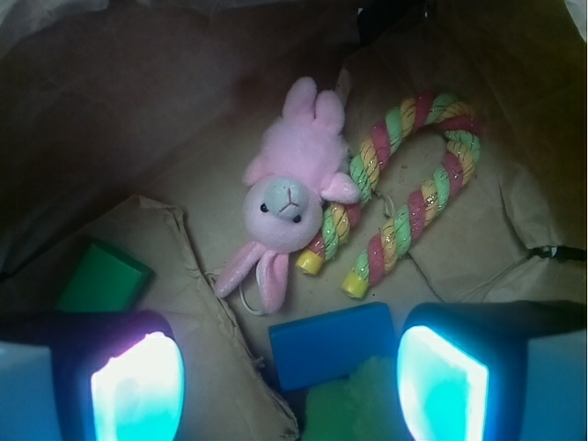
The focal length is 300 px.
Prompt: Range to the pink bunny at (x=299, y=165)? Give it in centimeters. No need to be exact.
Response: 14 cm

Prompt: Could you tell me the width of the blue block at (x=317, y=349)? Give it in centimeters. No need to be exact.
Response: 3 cm

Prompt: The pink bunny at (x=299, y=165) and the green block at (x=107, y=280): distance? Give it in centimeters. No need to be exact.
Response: 11 cm

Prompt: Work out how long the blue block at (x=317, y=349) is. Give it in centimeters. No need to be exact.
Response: 6 cm

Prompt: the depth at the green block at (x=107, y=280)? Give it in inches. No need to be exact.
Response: 6 in

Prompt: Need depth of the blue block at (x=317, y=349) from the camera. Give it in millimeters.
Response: 147 mm

